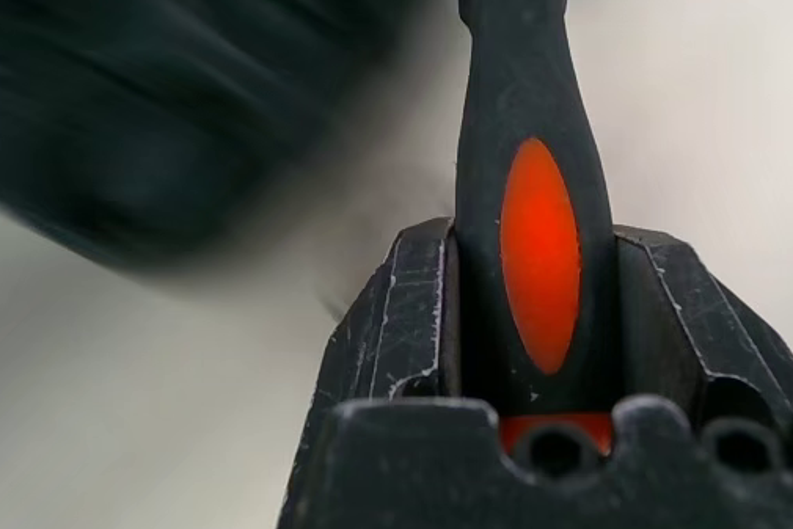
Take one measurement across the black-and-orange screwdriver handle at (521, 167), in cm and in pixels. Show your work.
True span ~ 2.1 cm
Edges: (457, 170), (600, 164)
Span in pixels = sqrt((600 - 457)**2 + (170 - 164)**2) = 143 px
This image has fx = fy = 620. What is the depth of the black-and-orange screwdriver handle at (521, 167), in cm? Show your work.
Depth = focal length * true span / span in pixels = 620 * 2.1 / 143 = 9.1 cm
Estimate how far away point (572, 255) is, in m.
0.086
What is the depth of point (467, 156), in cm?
9.2
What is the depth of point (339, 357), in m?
0.065
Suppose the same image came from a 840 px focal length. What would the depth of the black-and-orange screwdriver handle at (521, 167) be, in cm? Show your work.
Depth = focal length * true span / span in pixels = 840 * 2.1 / 143 = 12.3 cm
